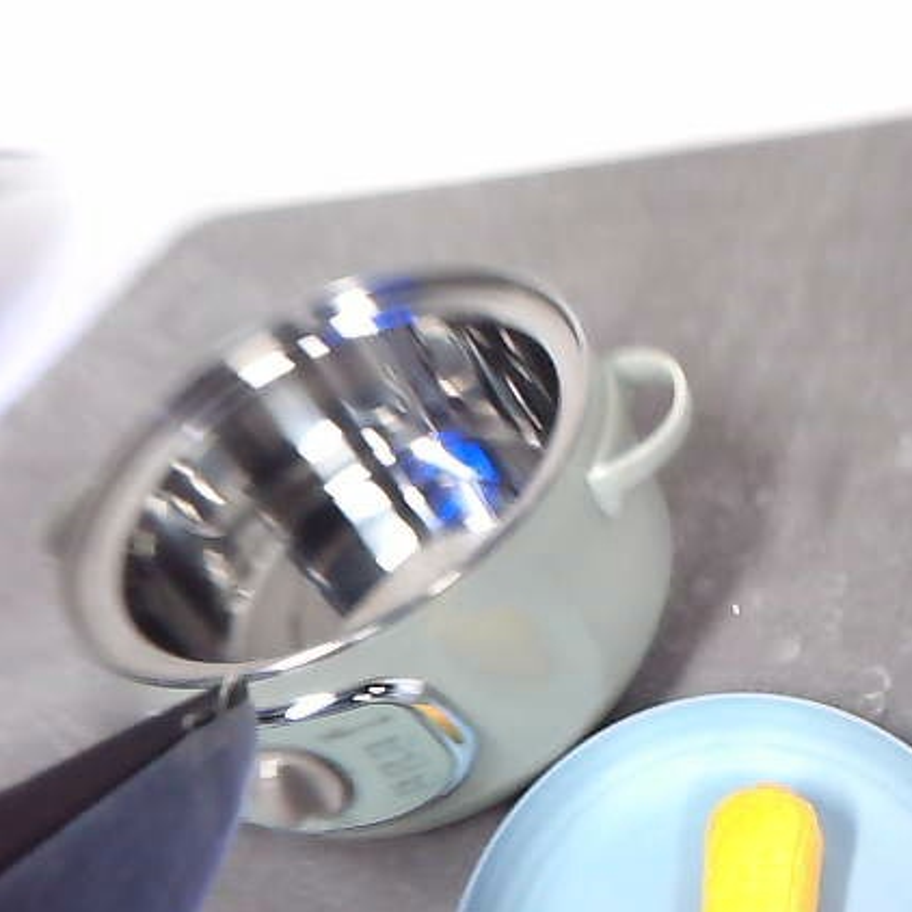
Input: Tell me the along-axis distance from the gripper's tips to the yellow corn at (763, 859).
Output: Roughly 14.8 cm.
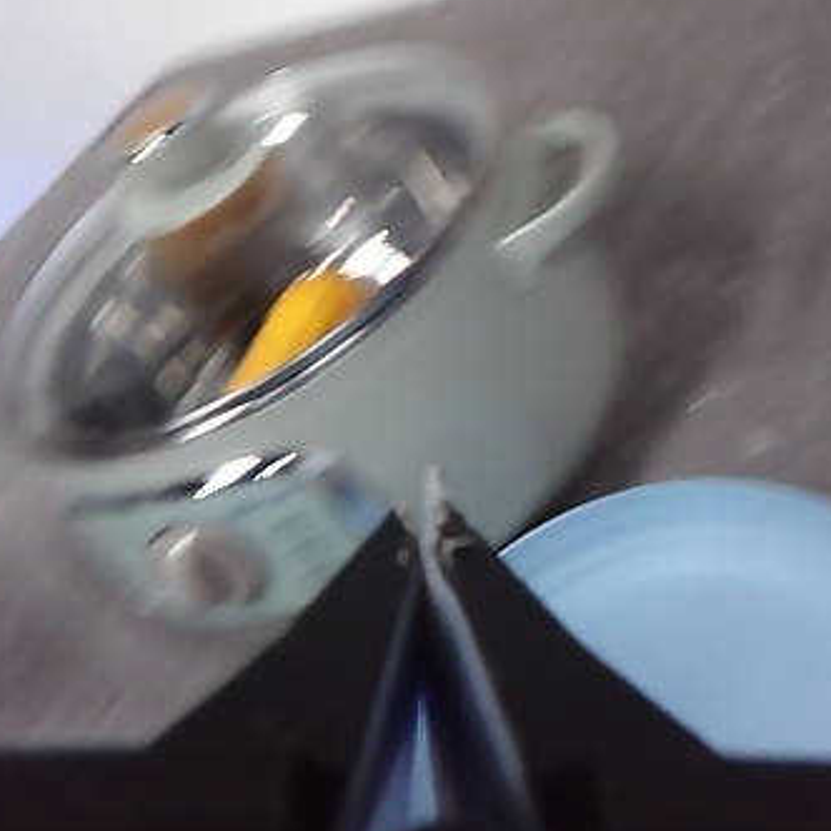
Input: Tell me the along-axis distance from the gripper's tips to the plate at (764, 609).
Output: Roughly 19.5 cm.
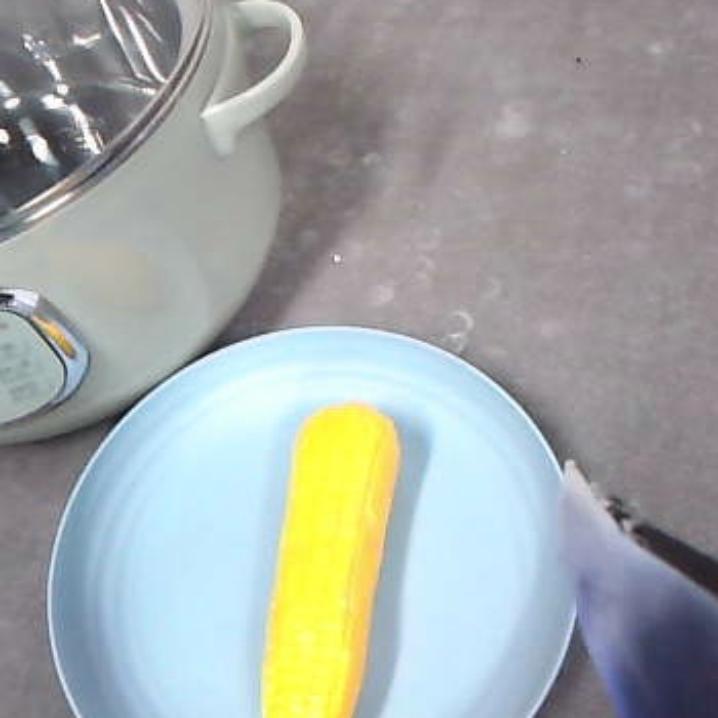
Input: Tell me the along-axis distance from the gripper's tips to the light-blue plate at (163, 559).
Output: Roughly 20.4 cm.
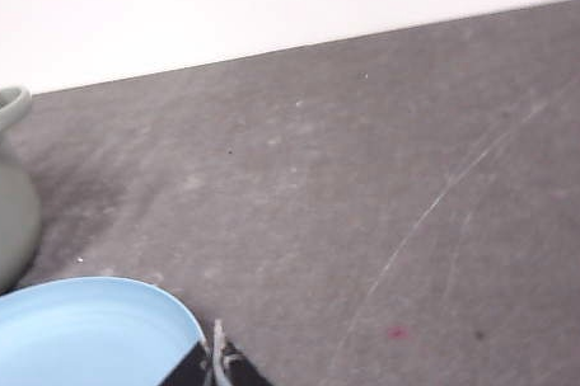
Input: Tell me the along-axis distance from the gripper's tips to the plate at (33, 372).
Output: Roughly 16.0 cm.
